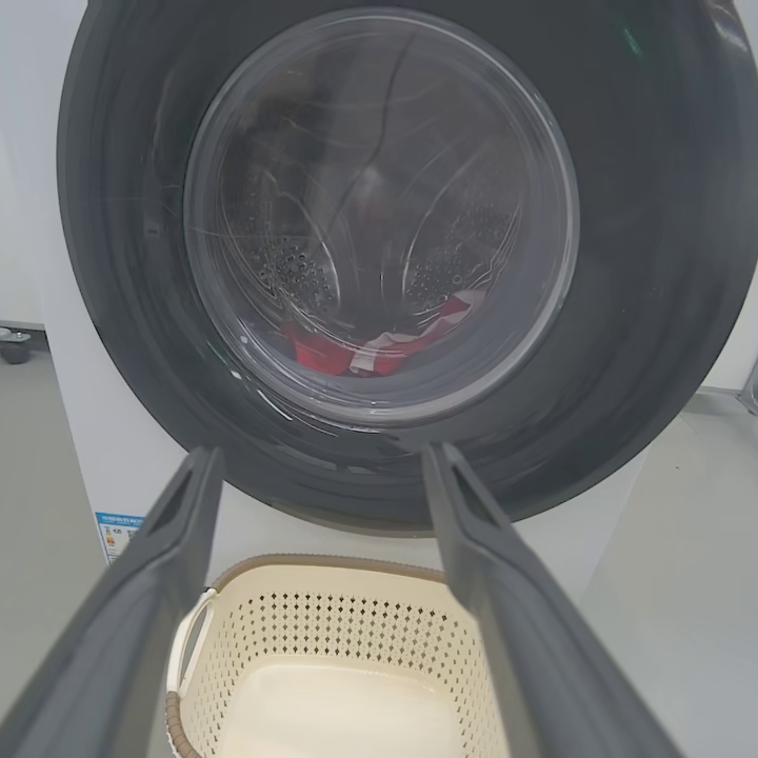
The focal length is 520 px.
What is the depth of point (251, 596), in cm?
48.4
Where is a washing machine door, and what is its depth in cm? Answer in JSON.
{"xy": [377, 212], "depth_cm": 41.4}
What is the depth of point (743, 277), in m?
0.27
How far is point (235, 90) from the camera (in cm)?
36.2
